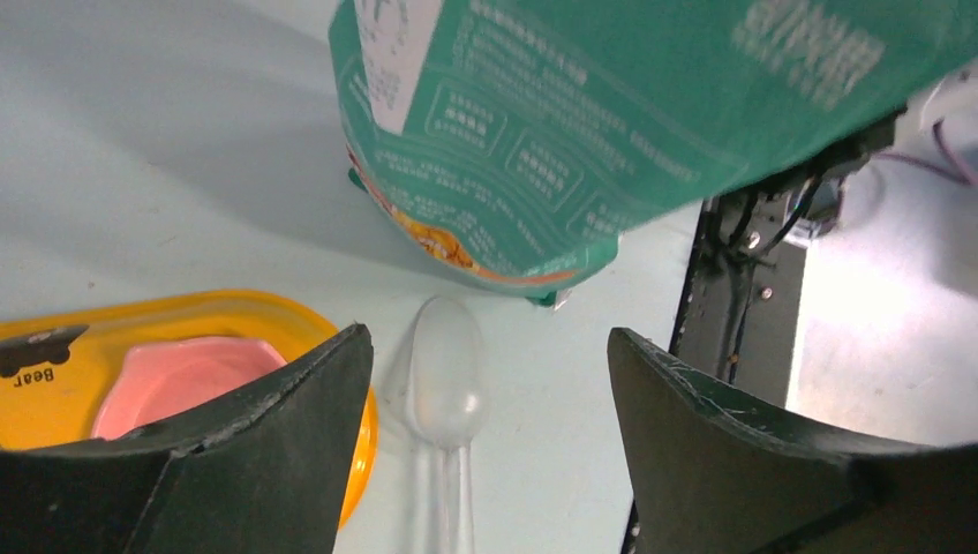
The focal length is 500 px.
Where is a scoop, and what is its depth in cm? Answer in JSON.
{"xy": [446, 392], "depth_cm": 39.5}
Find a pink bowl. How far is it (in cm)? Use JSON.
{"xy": [178, 374], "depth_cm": 33.6}
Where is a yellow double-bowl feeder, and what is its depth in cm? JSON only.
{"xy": [66, 352], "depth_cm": 31.3}
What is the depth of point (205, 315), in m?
0.342
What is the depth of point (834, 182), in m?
0.550
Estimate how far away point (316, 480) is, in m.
0.106
